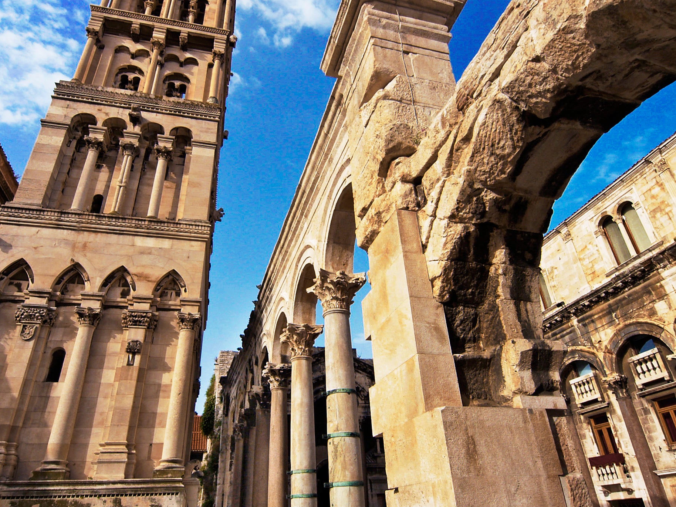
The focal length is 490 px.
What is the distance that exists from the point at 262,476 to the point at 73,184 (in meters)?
9.89

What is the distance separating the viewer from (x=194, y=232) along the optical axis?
12658mm

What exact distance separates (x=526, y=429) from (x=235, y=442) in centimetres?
1552

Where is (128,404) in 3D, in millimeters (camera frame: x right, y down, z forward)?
(-4534, 3225, 10334)

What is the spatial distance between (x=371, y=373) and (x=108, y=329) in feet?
32.2

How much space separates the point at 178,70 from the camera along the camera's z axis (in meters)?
17.0

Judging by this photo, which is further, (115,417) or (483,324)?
(115,417)

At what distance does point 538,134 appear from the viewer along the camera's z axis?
356 cm

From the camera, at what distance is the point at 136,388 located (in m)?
10.6

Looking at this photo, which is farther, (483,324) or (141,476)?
(141,476)

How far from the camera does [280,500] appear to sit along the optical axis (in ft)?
36.5

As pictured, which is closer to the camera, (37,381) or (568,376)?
(37,381)

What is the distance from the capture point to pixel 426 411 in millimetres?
3584

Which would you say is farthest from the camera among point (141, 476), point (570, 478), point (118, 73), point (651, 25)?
point (118, 73)

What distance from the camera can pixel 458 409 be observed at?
3389mm

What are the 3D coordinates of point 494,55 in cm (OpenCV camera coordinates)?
(115, -148, 365)

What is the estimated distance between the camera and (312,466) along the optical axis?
9001mm

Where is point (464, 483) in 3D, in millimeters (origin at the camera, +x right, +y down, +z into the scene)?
(782, 1442, 3238)

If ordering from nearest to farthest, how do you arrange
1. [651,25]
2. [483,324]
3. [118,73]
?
[651,25] < [483,324] < [118,73]

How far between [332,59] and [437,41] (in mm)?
1525

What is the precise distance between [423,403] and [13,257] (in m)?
11.2

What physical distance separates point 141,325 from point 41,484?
3545mm

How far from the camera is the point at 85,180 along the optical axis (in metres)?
13.2
